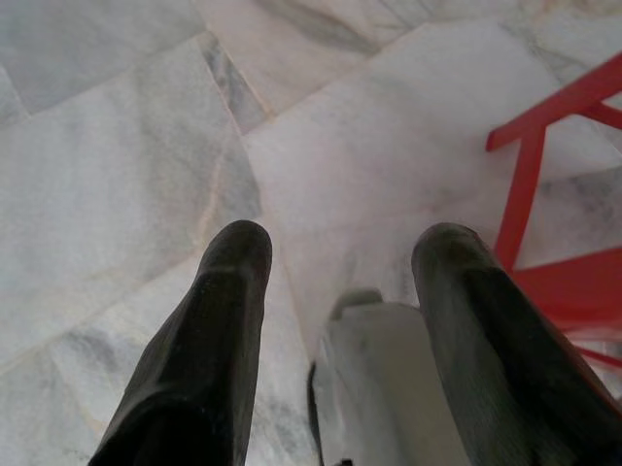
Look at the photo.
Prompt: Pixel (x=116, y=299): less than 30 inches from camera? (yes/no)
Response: Yes.

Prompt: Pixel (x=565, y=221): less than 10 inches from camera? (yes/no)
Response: No.

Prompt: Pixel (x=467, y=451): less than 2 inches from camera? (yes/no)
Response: No.

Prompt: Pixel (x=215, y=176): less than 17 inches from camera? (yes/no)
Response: No.

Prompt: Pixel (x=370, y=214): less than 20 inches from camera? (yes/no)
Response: No.

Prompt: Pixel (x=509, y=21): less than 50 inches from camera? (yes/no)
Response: Yes.

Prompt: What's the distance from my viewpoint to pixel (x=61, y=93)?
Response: About 25.1 inches.

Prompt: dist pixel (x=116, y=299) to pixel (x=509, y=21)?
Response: About 31.5 inches.

